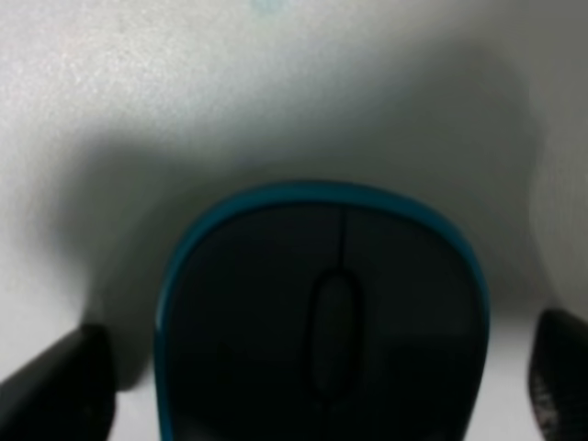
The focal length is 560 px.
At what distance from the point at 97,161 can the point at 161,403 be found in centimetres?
4.3

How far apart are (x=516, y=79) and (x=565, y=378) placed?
0.165 feet

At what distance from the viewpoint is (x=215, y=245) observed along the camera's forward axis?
0.090 metres

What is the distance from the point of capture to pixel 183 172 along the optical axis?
0.320ft

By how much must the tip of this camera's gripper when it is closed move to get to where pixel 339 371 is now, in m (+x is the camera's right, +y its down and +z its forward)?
(0.003, -0.006, -0.033)

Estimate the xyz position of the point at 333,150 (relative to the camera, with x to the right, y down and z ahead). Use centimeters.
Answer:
(0.6, -1.3, 9.6)

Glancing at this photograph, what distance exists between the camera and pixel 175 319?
9.1 cm

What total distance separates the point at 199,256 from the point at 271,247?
12mm

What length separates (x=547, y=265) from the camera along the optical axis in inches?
4.29

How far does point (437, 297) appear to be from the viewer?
9.0cm

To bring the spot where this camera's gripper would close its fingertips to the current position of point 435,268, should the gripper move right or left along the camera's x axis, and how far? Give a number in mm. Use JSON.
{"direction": "right", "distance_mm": 18}

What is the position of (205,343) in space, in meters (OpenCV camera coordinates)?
(-0.015, 0.019, 0.091)

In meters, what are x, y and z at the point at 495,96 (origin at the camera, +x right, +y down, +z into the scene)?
(0.032, -0.021, 0.093)

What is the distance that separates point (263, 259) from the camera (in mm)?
89

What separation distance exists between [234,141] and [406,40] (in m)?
0.032

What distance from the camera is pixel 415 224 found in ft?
0.290

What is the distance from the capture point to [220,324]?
9.1 cm

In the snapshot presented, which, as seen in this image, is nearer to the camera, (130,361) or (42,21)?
(42,21)

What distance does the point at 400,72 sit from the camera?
9.0cm

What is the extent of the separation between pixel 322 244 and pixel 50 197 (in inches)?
1.95

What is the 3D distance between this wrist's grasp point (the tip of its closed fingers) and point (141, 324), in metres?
0.038
